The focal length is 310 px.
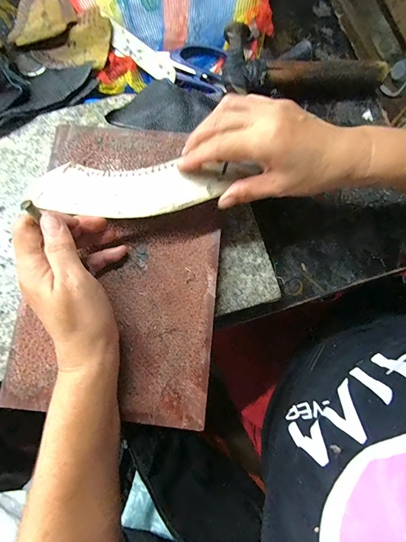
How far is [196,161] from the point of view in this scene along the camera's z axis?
255mm

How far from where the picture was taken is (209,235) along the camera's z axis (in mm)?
294

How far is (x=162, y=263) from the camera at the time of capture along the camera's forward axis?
290 mm

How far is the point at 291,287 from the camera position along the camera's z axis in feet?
1.061

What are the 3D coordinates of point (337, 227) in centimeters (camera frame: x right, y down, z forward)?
(14.8, -4.8, 33.5)

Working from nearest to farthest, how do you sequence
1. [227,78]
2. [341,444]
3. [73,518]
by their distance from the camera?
1. [73,518]
2. [341,444]
3. [227,78]

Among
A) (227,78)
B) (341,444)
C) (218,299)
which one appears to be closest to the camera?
(341,444)

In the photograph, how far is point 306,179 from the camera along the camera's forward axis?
0.243 meters

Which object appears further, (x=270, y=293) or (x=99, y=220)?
(x=270, y=293)

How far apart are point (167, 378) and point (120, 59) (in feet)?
1.180

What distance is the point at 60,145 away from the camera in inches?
12.40

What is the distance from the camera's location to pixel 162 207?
0.268 m

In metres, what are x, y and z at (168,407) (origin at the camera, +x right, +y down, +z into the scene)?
(-0.030, 0.118, 0.265)

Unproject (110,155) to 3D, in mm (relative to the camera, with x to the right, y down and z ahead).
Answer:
(-95, -118, 314)

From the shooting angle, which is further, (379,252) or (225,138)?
(379,252)

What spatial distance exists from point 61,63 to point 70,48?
0.072 feet

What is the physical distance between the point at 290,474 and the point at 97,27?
504 millimetres

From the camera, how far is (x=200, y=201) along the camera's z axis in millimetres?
270

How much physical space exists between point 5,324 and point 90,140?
0.203m

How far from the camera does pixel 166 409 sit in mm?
264

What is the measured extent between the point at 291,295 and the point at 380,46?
5.157ft

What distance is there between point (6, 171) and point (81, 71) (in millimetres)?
147

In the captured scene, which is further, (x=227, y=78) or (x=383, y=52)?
(x=383, y=52)
